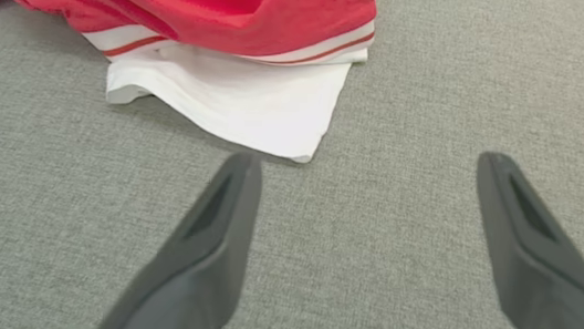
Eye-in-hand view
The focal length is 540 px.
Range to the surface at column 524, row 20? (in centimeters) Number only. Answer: 34.9
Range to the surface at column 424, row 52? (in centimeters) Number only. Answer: 31.1
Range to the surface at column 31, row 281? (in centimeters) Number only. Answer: 21.1
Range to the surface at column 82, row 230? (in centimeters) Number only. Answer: 22.4
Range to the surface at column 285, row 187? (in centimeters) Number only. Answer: 23.9
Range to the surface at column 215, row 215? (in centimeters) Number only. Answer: 9.0
